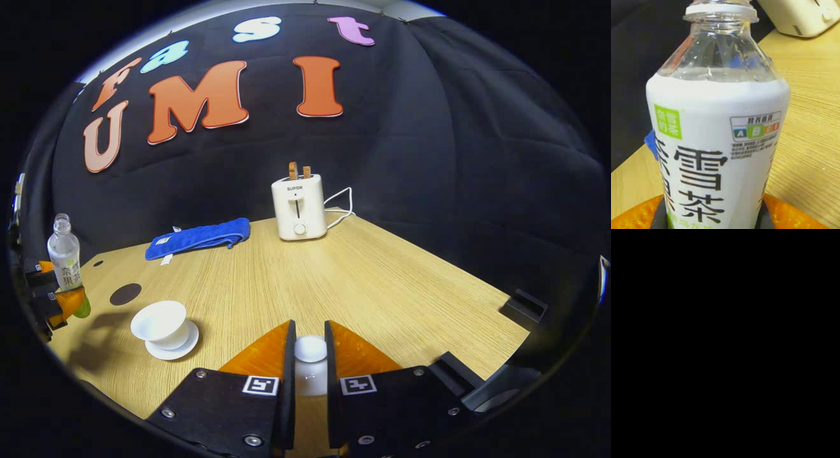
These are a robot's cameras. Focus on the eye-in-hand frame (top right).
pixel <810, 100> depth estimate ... 298 mm
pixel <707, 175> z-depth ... 89 mm
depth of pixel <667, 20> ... 496 mm
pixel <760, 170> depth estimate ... 97 mm
